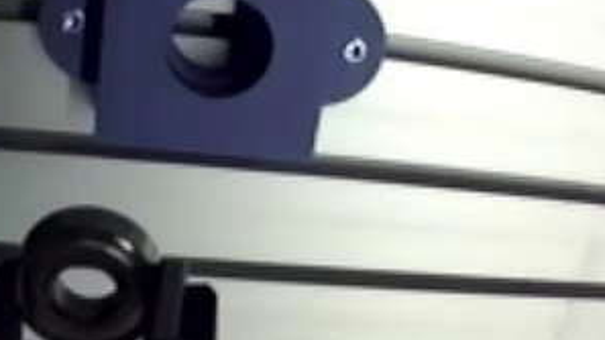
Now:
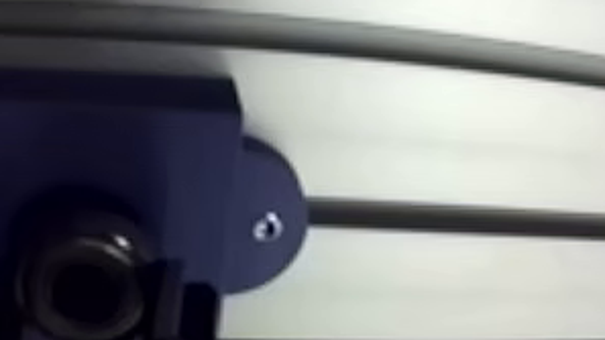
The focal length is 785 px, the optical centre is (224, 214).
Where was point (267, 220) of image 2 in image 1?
[355, 44]
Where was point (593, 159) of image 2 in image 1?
[596, 25]
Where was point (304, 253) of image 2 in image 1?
[379, 77]
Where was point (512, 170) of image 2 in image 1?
[535, 26]
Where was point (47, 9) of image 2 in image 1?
out of view
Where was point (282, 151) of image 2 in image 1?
out of view
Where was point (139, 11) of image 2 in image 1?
out of view
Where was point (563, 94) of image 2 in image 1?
out of view
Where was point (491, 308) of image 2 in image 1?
[518, 143]
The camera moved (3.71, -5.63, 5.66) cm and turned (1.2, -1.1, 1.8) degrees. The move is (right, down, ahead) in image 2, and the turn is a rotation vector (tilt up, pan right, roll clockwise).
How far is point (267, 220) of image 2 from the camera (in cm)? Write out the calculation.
Match in image 1: (355, 44)
Lens distortion: small
With the camera's turn undone = (355, 44) rotated by (-1.2, 1.1, -1.8) degrees = (365, 56)
Parallax in y = 56 − 220 = -164 px
Pixels from centre = 56 − 214 = -158 px
Depth = (focal length × move down − pixels from centre × move ahead) ÷ parallax = (785 × (-5.63) − (-158) × 5.66) ÷ (-164) = (-4419.55 − (-894.28)) ÷ (-164) = -3525.27 ÷ (-164) = 21.5 cm
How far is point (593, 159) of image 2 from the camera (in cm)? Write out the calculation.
Match in image 1: (596, 25)
Lens distortion: too large to triangulate
Depth by eye ≈ 21.6 cm
